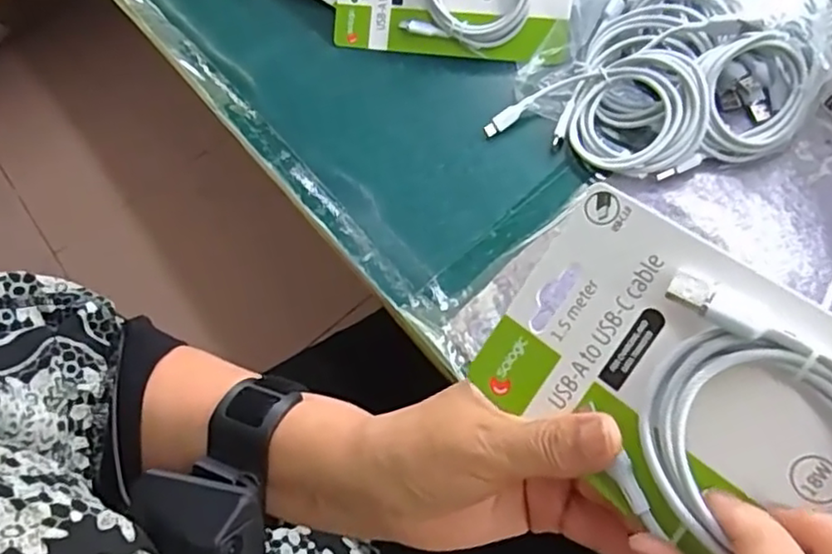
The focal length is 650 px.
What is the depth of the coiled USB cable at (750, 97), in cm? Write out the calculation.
Edges: (756, 31), (756, 161)
Real size ≈ 8.3 cm
Size in pixels = 161 − 31 = 130 px
Depth = focal length × real size / size in pixels = 650 × 8.3 / 130 = 41.5 cm
